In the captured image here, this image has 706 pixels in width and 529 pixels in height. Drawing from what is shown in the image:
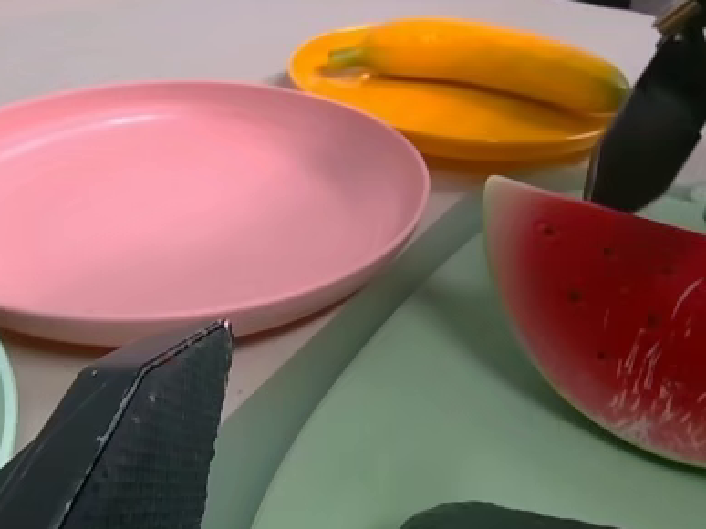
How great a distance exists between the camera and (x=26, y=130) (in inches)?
12.98

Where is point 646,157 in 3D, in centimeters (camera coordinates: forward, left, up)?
(22.4, -9.4, 3.4)

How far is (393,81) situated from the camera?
1.481 feet

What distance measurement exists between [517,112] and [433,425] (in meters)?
0.278

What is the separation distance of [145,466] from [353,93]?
14.62 inches

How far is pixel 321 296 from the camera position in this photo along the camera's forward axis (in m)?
0.224

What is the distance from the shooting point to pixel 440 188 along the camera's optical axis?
31.4 cm

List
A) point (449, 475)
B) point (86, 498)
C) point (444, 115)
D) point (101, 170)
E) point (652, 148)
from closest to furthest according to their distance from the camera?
1. point (86, 498)
2. point (449, 475)
3. point (652, 148)
4. point (101, 170)
5. point (444, 115)

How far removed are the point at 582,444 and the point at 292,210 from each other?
15.4 centimetres

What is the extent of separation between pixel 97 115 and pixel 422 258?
181 mm

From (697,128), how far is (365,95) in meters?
0.235

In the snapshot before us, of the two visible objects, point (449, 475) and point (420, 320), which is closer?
point (449, 475)

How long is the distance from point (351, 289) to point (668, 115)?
0.114 metres

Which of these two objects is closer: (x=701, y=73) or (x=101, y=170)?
(x=701, y=73)

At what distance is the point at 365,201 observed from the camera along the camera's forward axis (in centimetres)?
29.6

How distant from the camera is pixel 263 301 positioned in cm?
21.4

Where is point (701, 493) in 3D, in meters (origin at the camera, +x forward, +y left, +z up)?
(0.173, -0.088, -0.058)

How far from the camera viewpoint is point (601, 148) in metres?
0.229

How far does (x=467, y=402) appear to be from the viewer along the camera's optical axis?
0.198m

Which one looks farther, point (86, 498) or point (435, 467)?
point (435, 467)

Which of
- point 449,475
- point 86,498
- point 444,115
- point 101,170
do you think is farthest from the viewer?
point 444,115

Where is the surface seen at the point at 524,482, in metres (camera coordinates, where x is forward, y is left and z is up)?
(0.175, -0.043, -0.055)

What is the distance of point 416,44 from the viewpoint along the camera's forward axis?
1.452ft
